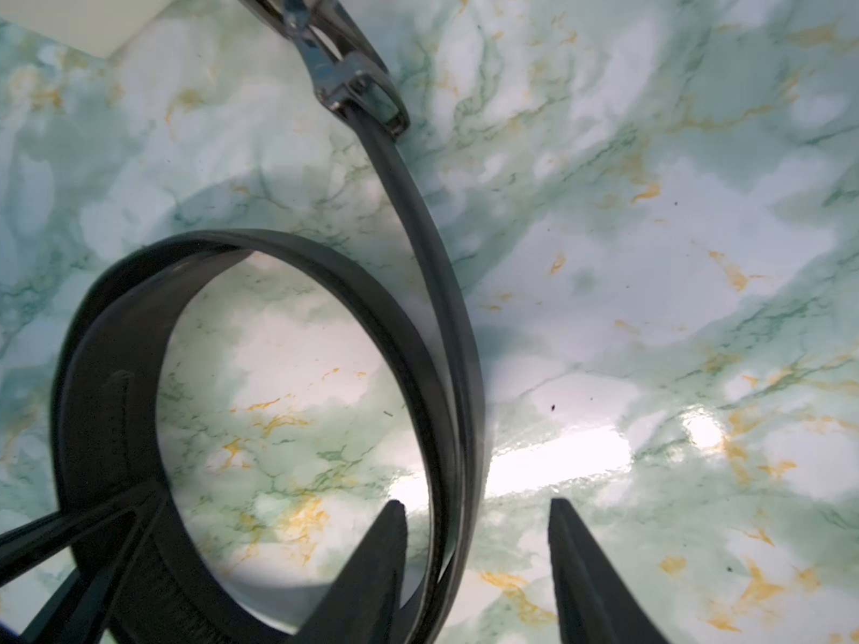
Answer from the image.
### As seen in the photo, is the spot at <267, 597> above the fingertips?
no

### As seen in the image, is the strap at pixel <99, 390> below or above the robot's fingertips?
above

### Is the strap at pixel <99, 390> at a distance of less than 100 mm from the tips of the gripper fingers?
no

